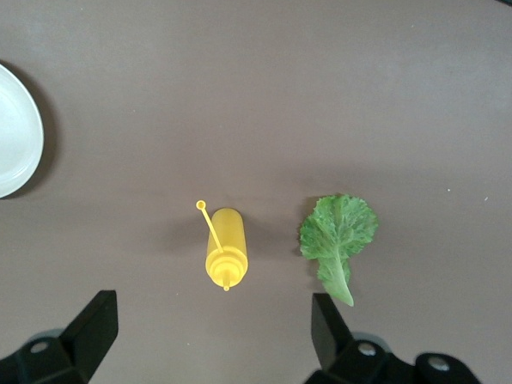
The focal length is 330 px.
Suppose the green lettuce leaf at (343, 224) gets nudged to the left in the picture; would it end up more centred?
Yes.
To slide the green lettuce leaf at (343, 224) horizontally in the image until it touches the yellow squeeze bottle at (226, 264), which way does the green lettuce leaf at (343, 224) move, left or right?
Left.
